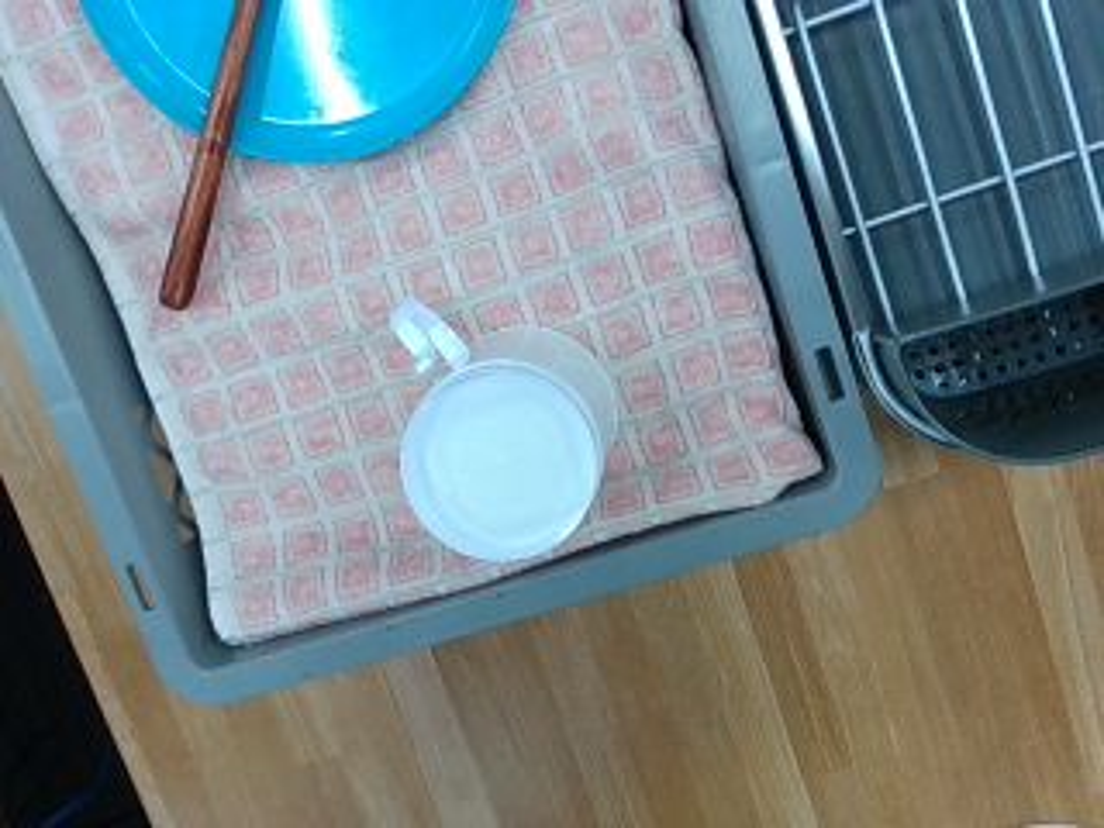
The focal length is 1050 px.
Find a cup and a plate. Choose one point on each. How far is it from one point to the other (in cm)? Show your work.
Cup: pixel (505, 457), depth ≈ 34.9 cm
Plate: pixel (312, 63), depth ≈ 40.0 cm
Offset in the image plane ≈ 16.5 cm
Depth offset = 40.0 - 34.9 = 5.1 cm
Straight-line distance = √(offset in the image plane² + depth offset²) = √(16.5² + 5.1²) = 17.3 cm
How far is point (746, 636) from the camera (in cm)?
53.2
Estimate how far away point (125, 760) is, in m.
0.586
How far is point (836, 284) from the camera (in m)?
0.379
